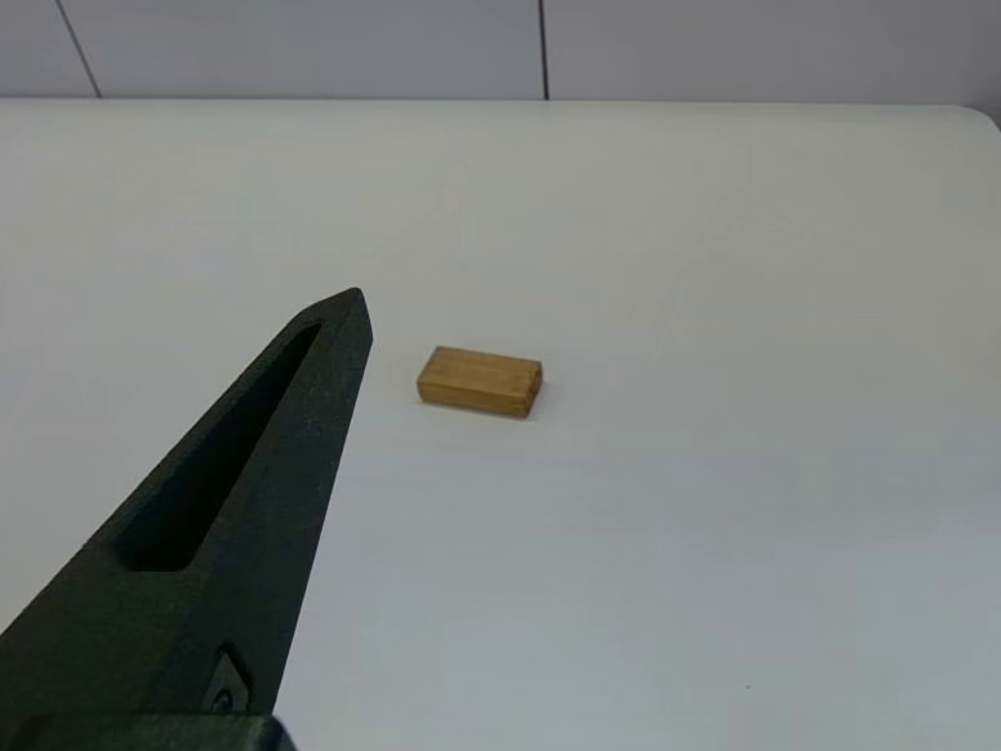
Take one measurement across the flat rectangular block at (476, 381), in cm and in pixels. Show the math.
True size: about 6.0 cm
Opposite edges: (420, 372), (538, 391)
Apparent size = sqrt((538 - 420)^2 + (391 - 372)^2) = 120 px
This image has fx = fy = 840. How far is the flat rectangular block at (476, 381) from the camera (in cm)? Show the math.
Distance = focal length * true size / apparent size = 840 * 6.0 / 120 = 42.0 cm
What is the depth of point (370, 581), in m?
0.337
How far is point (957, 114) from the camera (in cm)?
67.0
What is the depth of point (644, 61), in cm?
66.9
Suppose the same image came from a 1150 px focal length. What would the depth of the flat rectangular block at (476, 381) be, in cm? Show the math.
Distance = focal length * true size / apparent size = 1150 * 6.0 / 120 = 57.5 cm
